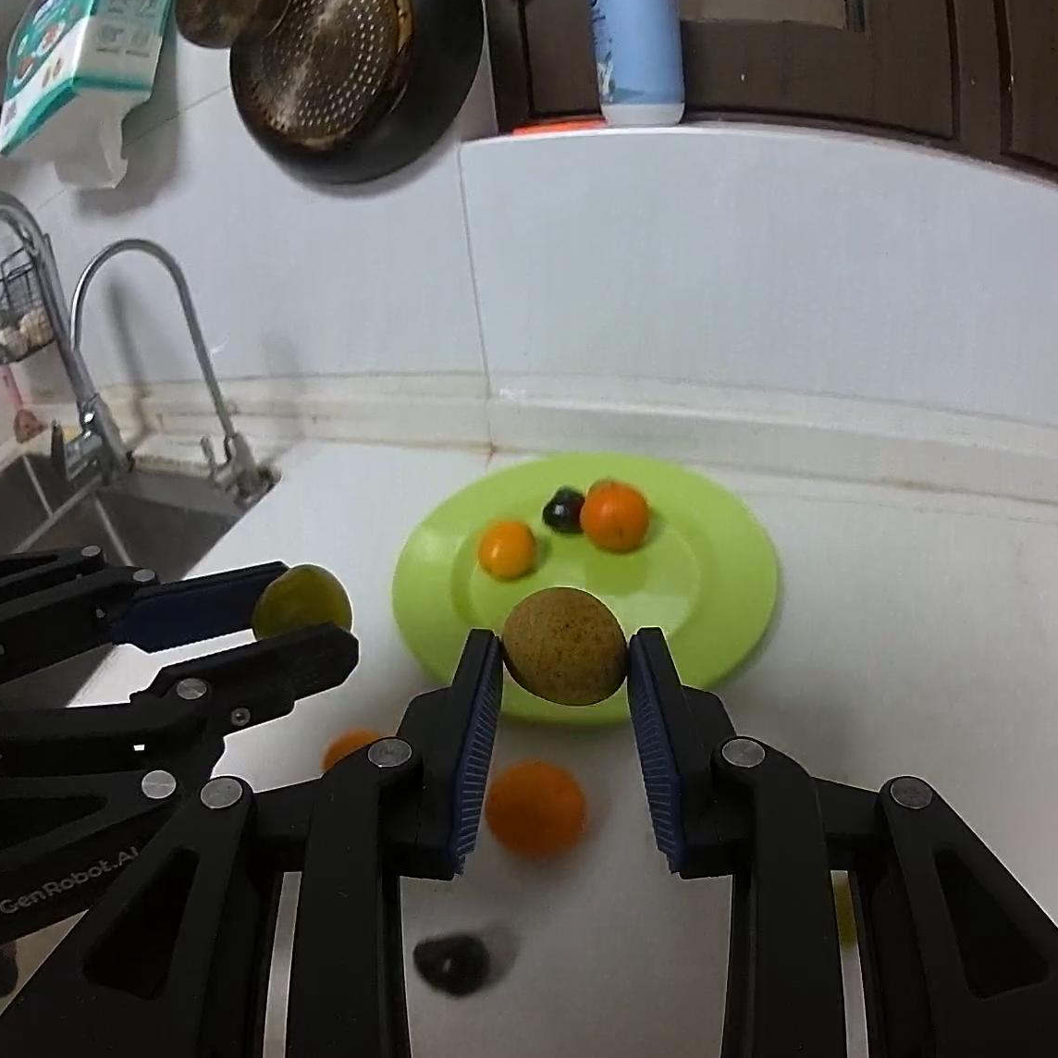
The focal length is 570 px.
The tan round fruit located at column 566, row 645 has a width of 25mm.
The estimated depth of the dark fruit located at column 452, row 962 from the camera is 143mm.
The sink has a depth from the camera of 462mm.
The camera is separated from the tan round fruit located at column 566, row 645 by 108mm.
